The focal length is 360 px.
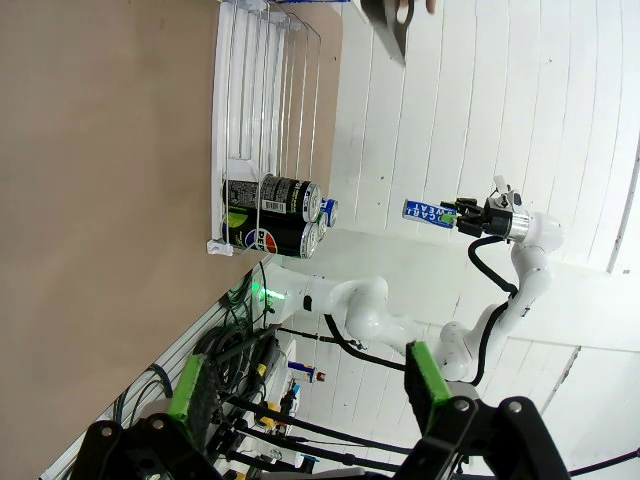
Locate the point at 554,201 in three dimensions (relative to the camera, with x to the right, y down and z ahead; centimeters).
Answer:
(141.6, -25.2, 183.1)

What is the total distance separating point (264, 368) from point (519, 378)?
2.067m

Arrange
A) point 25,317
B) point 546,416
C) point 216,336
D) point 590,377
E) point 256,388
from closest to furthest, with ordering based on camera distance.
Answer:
point 25,317, point 216,336, point 256,388, point 590,377, point 546,416

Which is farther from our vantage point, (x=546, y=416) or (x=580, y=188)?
(x=546, y=416)

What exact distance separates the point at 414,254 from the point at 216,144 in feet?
5.949

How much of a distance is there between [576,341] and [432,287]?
1.197 metres

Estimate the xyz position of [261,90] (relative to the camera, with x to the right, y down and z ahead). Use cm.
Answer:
(-9.4, -25.6, 56.3)

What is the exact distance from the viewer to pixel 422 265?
2.130 meters

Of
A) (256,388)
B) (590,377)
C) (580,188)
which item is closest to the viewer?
(256,388)

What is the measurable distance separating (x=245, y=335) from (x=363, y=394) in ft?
6.296

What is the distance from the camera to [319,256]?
2.278 m

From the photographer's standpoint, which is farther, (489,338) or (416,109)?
(416,109)

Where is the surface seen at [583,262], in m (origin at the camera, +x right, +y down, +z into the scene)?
(1.714, 0.121, 1.887)

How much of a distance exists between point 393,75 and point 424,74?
176mm

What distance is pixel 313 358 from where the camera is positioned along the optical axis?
2617mm

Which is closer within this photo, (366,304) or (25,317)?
(25,317)

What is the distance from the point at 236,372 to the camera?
0.991 m

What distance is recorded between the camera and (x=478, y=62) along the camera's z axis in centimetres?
171.0

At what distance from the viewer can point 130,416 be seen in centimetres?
56.5

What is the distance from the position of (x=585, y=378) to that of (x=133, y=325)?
3036 millimetres

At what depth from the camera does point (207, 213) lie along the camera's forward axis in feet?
1.647

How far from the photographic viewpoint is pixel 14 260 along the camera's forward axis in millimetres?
214

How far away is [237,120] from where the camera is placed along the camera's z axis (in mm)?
515
